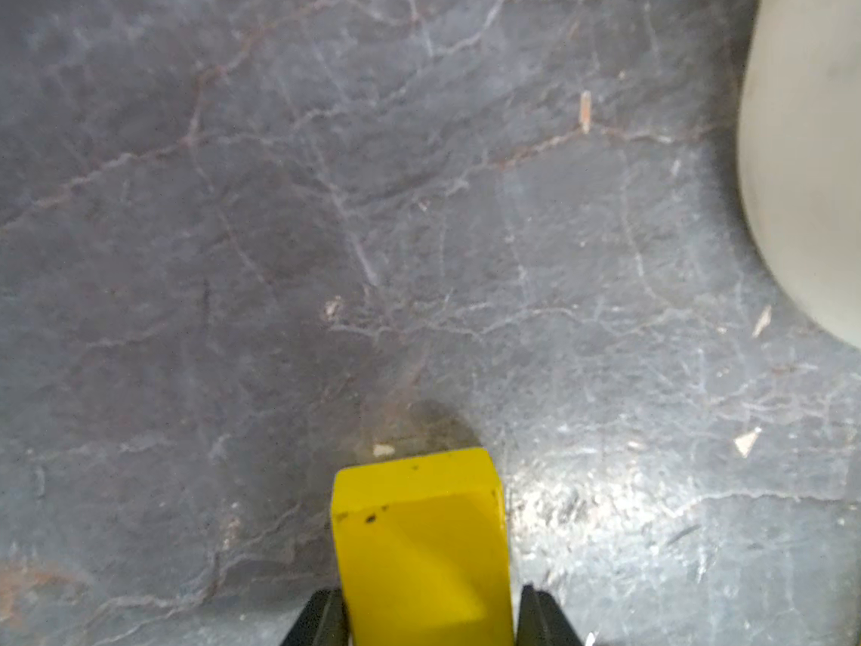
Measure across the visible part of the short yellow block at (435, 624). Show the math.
True size ≈ 2.8 cm
Opposite edges: (353, 638), (511, 612)
Apparent size = √((511 − 353)² + (638 − 612)²) = 160 px
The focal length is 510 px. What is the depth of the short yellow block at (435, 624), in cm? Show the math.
Distance = focal length × true size ÷ apparent size = 510 × 2.8 ÷ 160 = 8.9 cm
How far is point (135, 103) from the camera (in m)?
0.083
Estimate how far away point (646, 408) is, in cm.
10.3
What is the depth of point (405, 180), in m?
0.090
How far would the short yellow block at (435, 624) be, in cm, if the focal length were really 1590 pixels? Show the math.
Distance = focal length × true size ÷ apparent size = 1590 × 2.8 ÷ 160 = 27.8 cm
